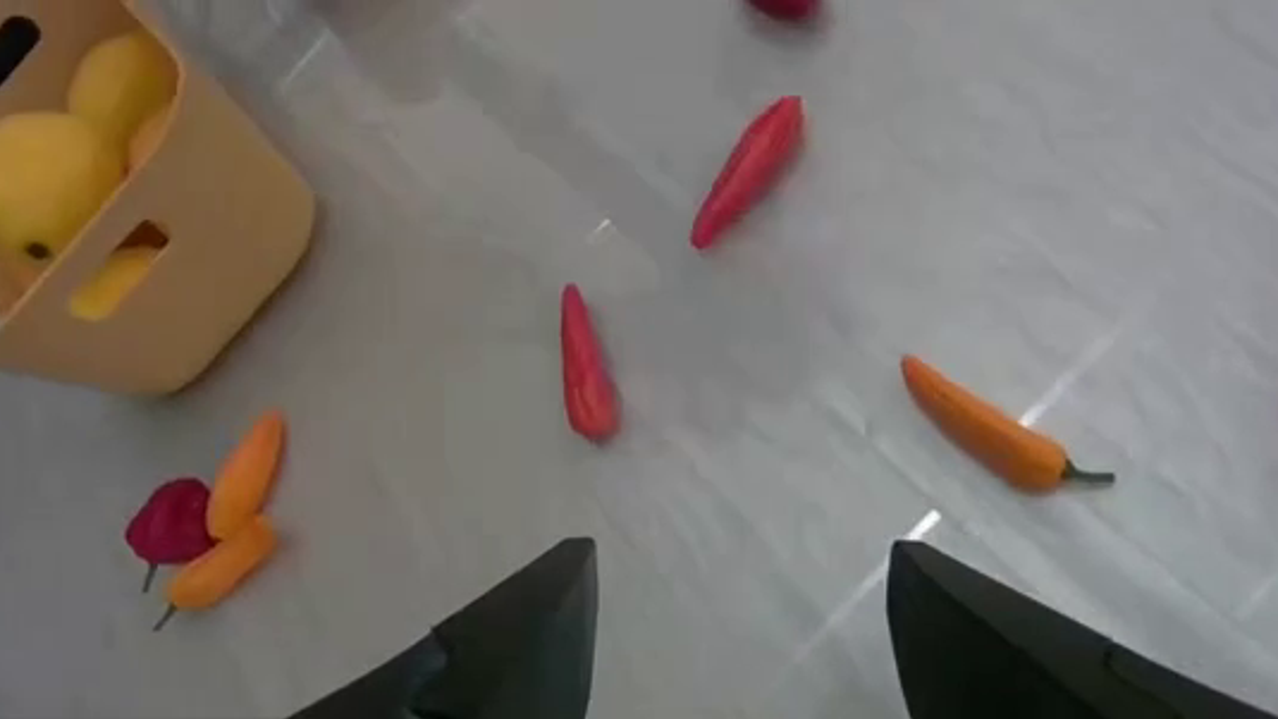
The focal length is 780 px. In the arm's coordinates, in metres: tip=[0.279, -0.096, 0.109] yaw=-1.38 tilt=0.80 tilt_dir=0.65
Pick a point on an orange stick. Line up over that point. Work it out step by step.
Orange stick: at (997, 431)
Where the gripper would land: (884, 630)
Error right in the image ≈ 0.034 m
Error up in the image ≈ 0.048 m
Image right, in the arm's axes = (cos(yaw), sin(yaw)) = (cos(-1.38), sin(-1.38)) = (0.190, -0.982)
Image up, in the arm's axes = (-sin(yaw), cos(yaw)) = (0.982, 0.190)
Move = error right * image right + error up * image up = 0.034 * (0.190, -0.982) + 0.048 * (0.982, 0.190) = (0.054, -0.024) m
Goal = tip + move = (0.279, -0.096) + (0.054, -0.024) = (0.333, -0.120) m
Distance to move = sqrt(0.054^2 + (-0.024)^2) = 0.059 m
Already lined up (within 0.02 m)? 0.059 >= 0.02, so no
